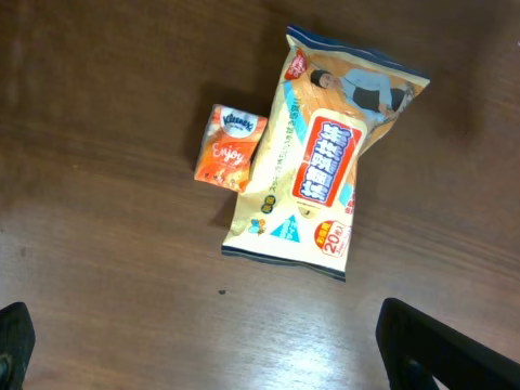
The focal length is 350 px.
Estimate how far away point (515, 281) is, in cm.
41.6
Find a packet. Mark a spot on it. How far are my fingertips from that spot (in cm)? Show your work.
Where the fingertips would meet: pixel (205, 319), depth ≈ 9.5 cm
Packet: pixel (348, 90), depth ≈ 30.6 cm
Forward = object depth - fingertip depth = 30.6 - 9.5 = 21.1 cm
Right of the fingertips ≈ 12.3 cm
Down from the fingertips ≈ -12.5 cm
Straight-line distance = sqrt(forward^2 + right^2 + down^2) = sqrt(21.1^2 + 12.3^2 + (-12.5)^2) = 27.4 cm
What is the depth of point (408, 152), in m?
0.37
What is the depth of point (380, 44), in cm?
34.8
